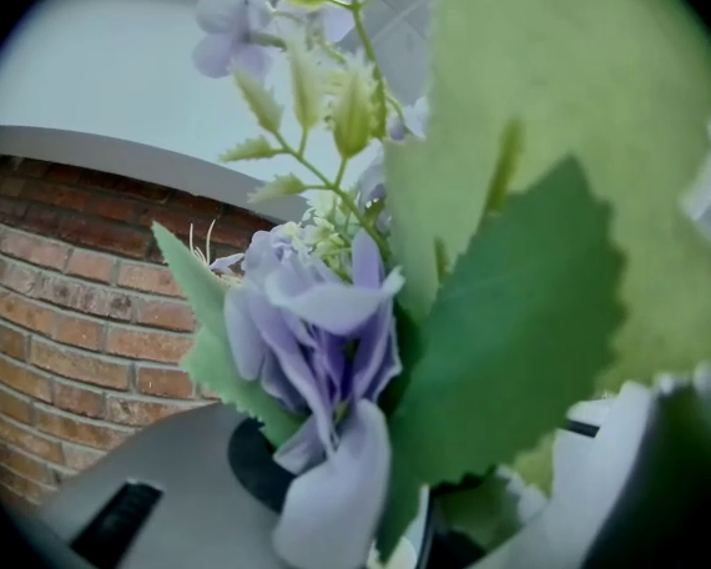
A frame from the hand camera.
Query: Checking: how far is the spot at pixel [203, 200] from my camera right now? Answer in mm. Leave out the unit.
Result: 325
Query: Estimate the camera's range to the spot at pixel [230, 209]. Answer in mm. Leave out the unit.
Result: 363
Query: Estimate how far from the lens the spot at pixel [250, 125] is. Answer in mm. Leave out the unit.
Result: 282
